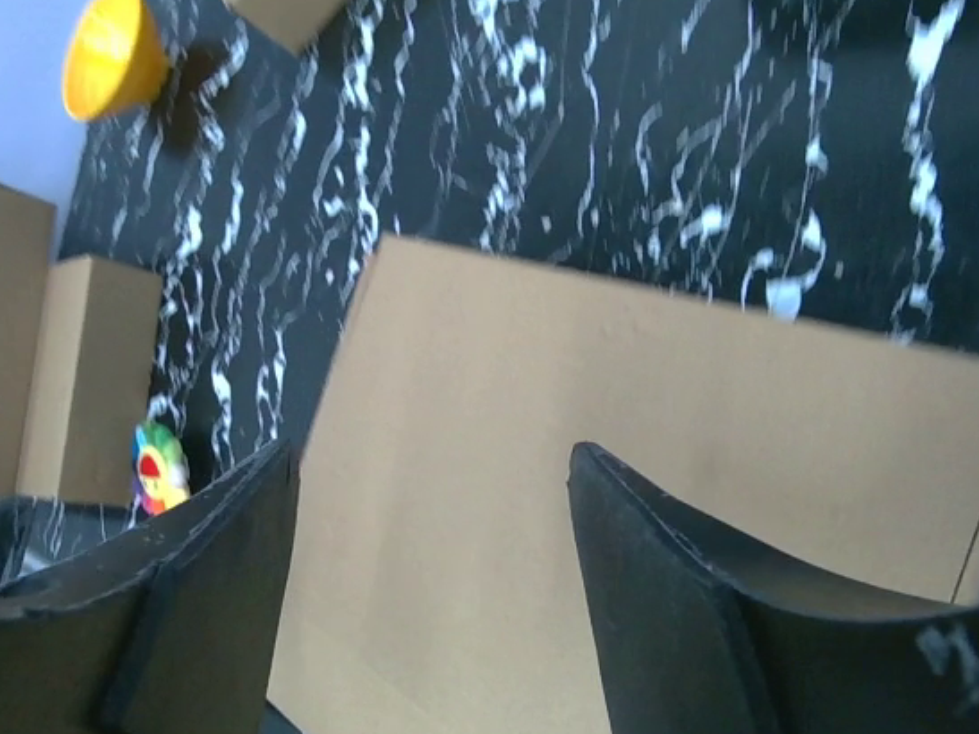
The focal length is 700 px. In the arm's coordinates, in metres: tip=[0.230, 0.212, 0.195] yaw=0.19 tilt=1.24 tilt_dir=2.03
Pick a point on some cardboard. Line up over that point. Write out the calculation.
Cardboard: at (435, 663)
Where the gripper would land: (708, 506)
Error right in the picture ≈ -0.095 m
Error up in the picture ≈ -0.059 m
Picture right, in the arm's axes = (cos(yaw), sin(yaw)) = (cos(0.19), sin(0.19)) = (0.982, 0.189)
Picture up, in the arm's axes = (-sin(yaw), cos(yaw)) = (-0.189, 0.982)
Move = error right × picture right + error up × picture up = -0.095 × (0.982, 0.189) + (-0.059) × (-0.189, 0.982) = (-0.082, -0.076) m
New position = tip + move = (0.230, 0.212) + (-0.082, -0.076) = (0.148, 0.136) m
Length of the move = √((-0.082)² + (-0.076)²) = 0.112 m
Lined up before the move (within 0.02 m)? 0.112 ≥ 0.02, so no
